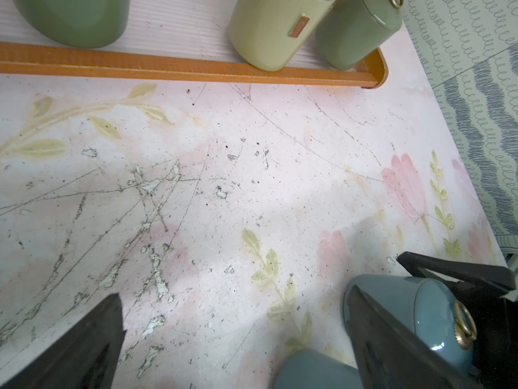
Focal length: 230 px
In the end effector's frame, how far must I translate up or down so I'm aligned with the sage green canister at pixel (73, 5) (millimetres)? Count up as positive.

110

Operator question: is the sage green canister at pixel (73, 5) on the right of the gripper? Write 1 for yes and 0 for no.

0

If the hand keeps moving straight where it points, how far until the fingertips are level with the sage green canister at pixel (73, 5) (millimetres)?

110

